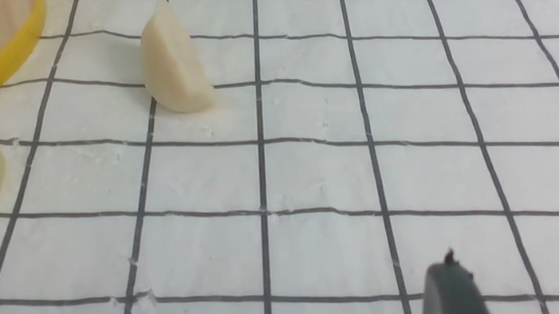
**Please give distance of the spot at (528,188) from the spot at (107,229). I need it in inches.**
6.5

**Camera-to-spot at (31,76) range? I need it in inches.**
13.2

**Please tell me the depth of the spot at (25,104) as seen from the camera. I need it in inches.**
12.6

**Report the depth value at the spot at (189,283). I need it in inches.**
10.1

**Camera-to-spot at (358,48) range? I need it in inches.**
14.1

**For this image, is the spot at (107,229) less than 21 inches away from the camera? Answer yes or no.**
Yes.

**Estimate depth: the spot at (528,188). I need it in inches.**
11.6

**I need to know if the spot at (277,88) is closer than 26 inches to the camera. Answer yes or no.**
Yes.

